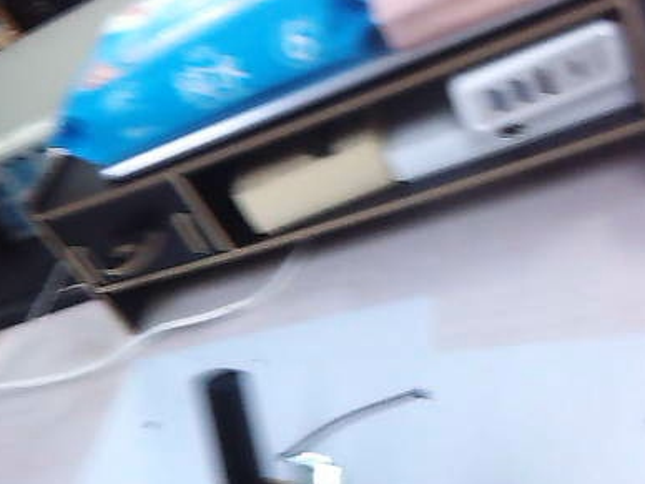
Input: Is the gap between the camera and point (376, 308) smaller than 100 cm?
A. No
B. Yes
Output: B
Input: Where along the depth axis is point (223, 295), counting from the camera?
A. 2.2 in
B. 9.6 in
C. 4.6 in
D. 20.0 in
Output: D
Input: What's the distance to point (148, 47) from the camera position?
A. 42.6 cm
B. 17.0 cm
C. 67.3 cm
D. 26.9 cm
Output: A
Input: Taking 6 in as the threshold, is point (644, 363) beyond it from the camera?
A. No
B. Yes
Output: B
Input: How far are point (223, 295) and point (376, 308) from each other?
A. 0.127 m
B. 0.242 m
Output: A
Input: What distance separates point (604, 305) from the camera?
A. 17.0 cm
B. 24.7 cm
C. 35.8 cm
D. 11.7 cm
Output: C
